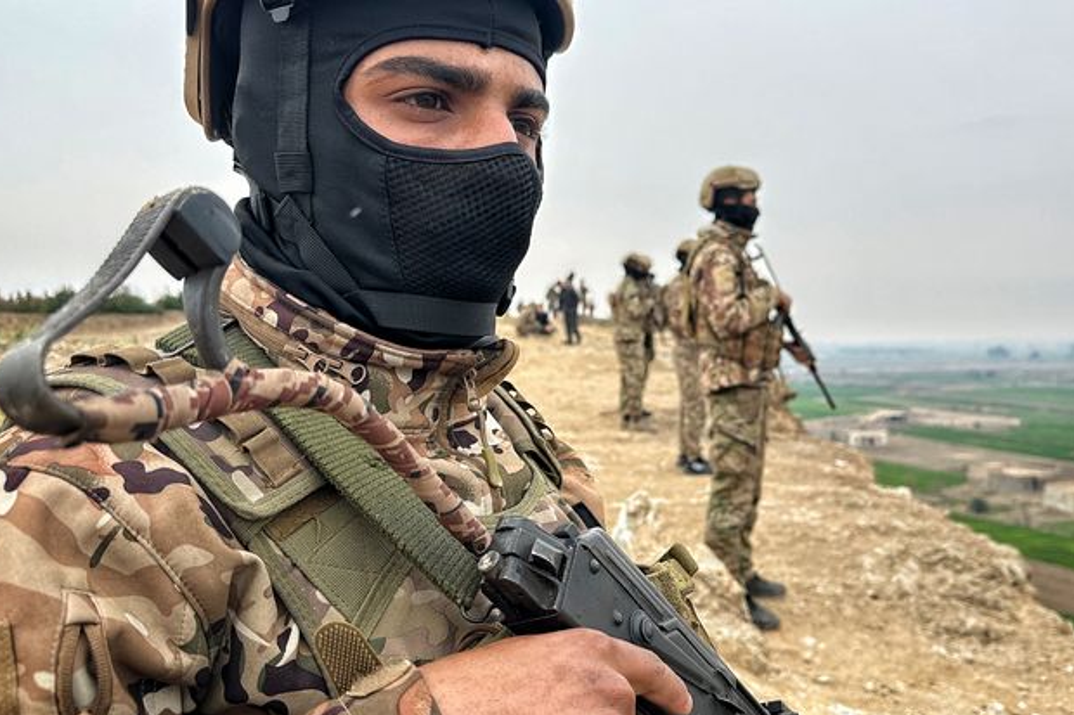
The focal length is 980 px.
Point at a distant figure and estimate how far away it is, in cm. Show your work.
Position in the image: (737, 371)
Opposite edges: (726, 167), (757, 627)
Size in the image = √((757 − 726)² + (627 − 167)²) = 461 px
Real size ≈ 168.0 cm
Distance = focal length × real size / size in the image = 980 × 168.0 / 461 = 357.1 cm
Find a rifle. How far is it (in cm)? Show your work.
Position in the image: (795, 331)
Opposite edges: (754, 243), (832, 409)
Size in the image = √((832 − 754)² + (409 − 243)²) = 183 px
Real size ≈ 80.4 cm
Distance = focal length × real size / size in the image = 980 × 80.4 / 183 = 430.6 cm
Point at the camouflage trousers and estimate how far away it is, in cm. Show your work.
Position in the image: (735, 475)
Opposite edges: (731, 573), (740, 386)
Size in the image = √((740 − 731)² + (573 − 386)²) = 187 px
Real size ≈ 67.4 cm
Distance = focal length × real size / size in the image = 980 × 67.4 / 187 = 353.2 cm
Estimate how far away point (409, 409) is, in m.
1.335
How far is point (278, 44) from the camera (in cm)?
132.0
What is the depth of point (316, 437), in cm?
121.2
